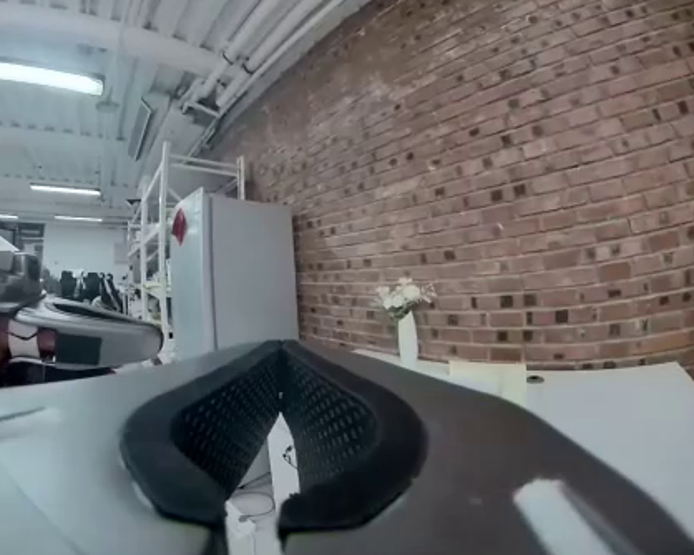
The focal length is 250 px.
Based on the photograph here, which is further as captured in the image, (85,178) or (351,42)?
(85,178)

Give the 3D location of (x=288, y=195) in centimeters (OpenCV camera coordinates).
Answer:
(-35.1, -50.0, 144.2)

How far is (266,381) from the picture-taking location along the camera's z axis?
0.093m

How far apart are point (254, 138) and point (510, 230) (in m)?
1.752

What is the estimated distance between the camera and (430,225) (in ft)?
3.156

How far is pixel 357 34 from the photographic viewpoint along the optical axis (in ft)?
3.232

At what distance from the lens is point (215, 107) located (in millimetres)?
1596

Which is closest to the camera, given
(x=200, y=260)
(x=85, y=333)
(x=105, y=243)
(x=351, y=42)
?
(x=85, y=333)

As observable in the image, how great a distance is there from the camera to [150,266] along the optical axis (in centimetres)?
202.9

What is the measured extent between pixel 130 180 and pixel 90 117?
205.2cm

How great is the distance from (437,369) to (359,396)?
0.972 meters

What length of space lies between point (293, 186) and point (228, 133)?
1.195m

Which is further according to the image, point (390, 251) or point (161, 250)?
point (161, 250)

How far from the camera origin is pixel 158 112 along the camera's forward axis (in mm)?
1495

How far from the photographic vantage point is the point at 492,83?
2.360 ft

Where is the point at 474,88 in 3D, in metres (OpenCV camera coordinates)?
(0.518, -0.666, 0.762)

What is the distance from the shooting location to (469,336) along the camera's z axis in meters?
0.922

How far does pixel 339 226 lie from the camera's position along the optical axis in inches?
48.59

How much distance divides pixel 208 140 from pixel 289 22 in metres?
1.623

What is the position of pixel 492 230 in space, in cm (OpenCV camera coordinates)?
(50.4, -14.4, 83.2)

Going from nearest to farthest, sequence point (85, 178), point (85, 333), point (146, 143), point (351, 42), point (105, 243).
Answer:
point (85, 333) → point (351, 42) → point (146, 143) → point (85, 178) → point (105, 243)

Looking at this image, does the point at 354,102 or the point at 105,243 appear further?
the point at 105,243

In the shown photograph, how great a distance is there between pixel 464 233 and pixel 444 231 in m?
0.074
